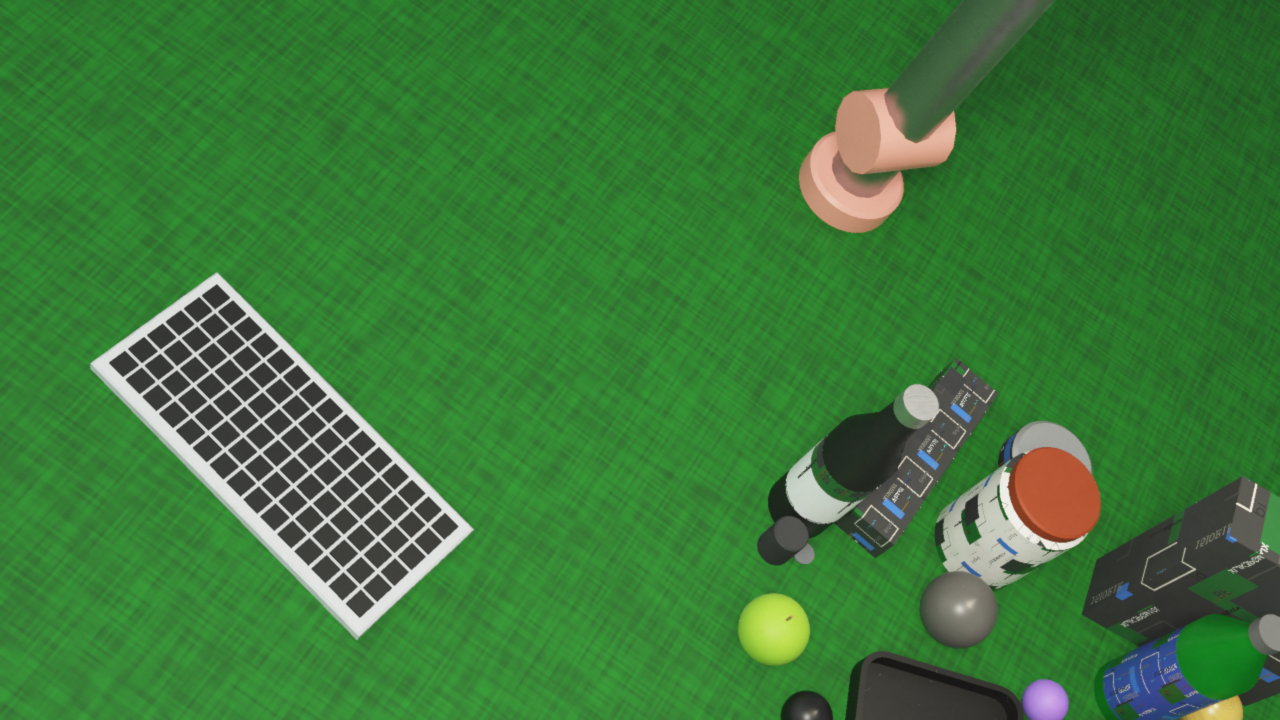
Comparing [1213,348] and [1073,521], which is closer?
[1073,521]

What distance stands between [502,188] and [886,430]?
0.44 m

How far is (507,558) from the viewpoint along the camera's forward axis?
1.32 m

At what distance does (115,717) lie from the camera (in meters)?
1.17

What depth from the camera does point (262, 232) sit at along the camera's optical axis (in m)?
1.37

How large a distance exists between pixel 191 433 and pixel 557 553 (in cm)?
31.0

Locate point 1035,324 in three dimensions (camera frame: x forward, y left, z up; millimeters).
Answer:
(1610, -395, 35)

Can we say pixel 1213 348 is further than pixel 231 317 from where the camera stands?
Yes

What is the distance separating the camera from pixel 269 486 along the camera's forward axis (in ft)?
4.14

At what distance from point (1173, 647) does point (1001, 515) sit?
0.592 feet

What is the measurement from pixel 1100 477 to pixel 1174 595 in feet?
0.61

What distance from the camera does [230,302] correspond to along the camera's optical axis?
51.90 inches

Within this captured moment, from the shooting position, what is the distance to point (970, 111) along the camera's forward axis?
5.601ft

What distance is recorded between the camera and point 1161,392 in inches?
64.00

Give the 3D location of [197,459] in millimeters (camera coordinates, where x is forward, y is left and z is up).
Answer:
(1256, 345, -78)

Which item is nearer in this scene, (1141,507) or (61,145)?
(61,145)

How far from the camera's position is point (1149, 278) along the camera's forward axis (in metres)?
1.69
